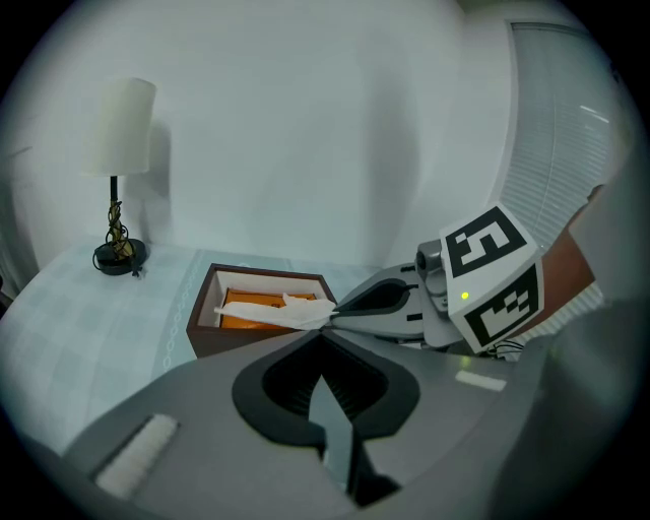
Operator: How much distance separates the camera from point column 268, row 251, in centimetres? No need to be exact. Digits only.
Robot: 47
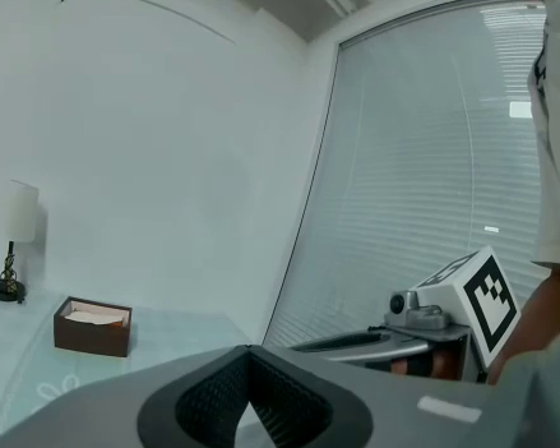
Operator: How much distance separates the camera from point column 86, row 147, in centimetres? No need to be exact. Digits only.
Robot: 49
